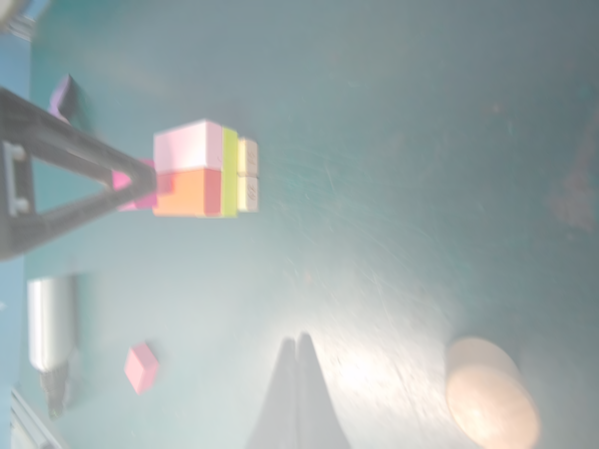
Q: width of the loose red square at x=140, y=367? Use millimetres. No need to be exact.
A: Approx. 38 millimeters
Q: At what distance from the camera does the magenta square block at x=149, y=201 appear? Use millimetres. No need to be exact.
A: Approx. 163 millimeters
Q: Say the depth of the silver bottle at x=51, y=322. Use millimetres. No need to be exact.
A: Approx. 341 millimeters
